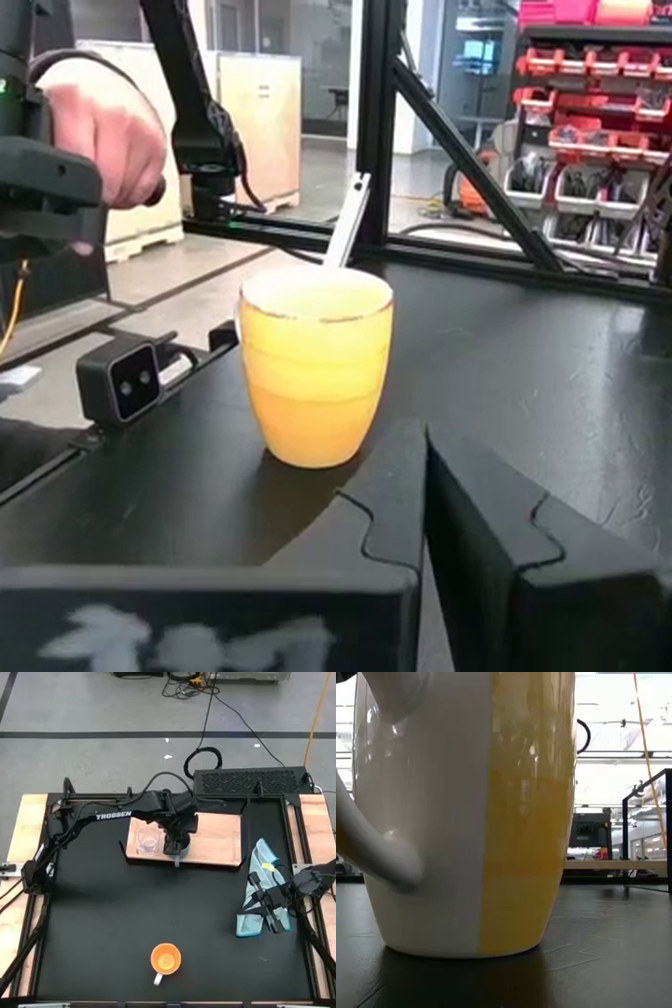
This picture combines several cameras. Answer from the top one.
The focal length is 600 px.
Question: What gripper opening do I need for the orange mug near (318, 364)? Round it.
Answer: 3 in

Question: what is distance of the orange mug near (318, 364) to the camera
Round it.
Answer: 12 in

